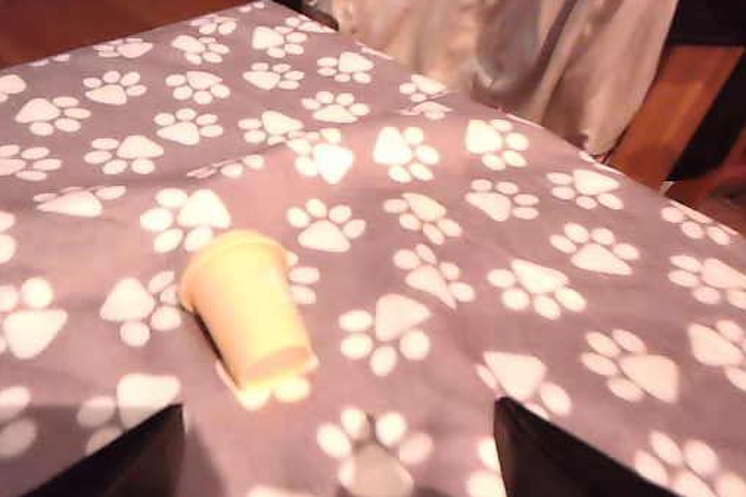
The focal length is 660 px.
The pale yellow coffee cup measures 28 mm across.
